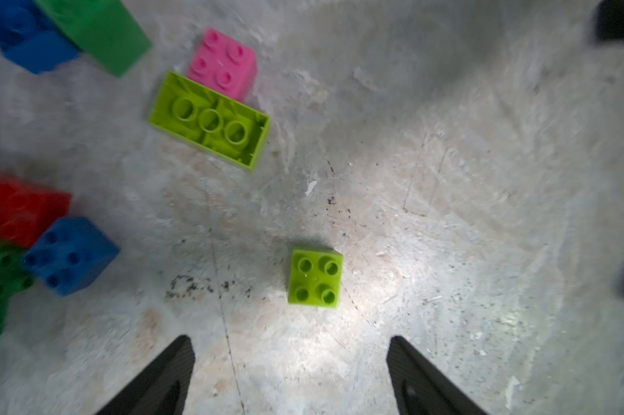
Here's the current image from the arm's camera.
Q1. Would a person carrying the pink four-stud brick at (223,68) over to the small square lime-green four-stud brick at (317,265) have to move it toward the right or the left side of the photo?
A1. right

Q2. Looking across the image horizontally, which side of the gripper fingers is the blue brick at (69,256) on?
A2. left

Q3. Please state whether the blue brick at (69,256) is down or up from the pink four-stud brick at (223,68) in the image frame.
A3. down

Q4. Assuming the small square lime-green four-stud brick at (317,265) stays put, should the pink four-stud brick at (223,68) be carried down or up in the picture to reach it?
A4. down

Q5. Is a 3.3 inches forward movement of the gripper going to overshoot the blue brick at (69,256) with the fingertips? Reply YES or NO.
A5. YES

